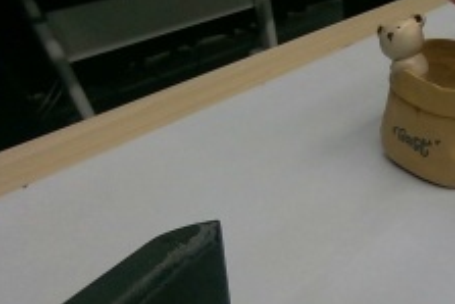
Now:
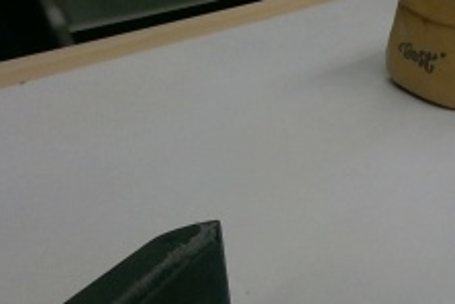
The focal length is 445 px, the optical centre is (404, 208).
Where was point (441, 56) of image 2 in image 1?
[436, 143]
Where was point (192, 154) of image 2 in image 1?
hidden
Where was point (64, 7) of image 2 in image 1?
[62, 39]
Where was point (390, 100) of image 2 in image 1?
[387, 180]
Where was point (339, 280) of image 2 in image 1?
out of view
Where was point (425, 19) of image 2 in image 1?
[417, 108]
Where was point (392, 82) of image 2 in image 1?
[388, 158]
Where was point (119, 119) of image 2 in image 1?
[121, 224]
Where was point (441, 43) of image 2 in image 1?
[435, 131]
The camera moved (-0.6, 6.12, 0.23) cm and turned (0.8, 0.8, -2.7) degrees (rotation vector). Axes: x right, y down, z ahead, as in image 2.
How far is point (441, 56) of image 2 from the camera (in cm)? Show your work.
In image 1: (436, 143)
Lens distortion: small
With the camera's turn undone = (436, 143) rotated by (-0.8, -0.8, 2.7) degrees = (433, 151)
Parallax in y = 151 − 56 = 95 px
Pixels from centre = 151 − 208 = -57 px
Depth = (focal length × move down − pixels from centre × move ahead) / parallax = (445 × 6.12 − (-57) × 0.23) / 95 = (2723.4 − (-13.11)) / 95 = 2736.51 / 95 = 28.8 cm
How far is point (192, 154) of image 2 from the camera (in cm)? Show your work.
In image 1: hidden, so can't triangulate
Estimated depth ≈ 25.6 cm
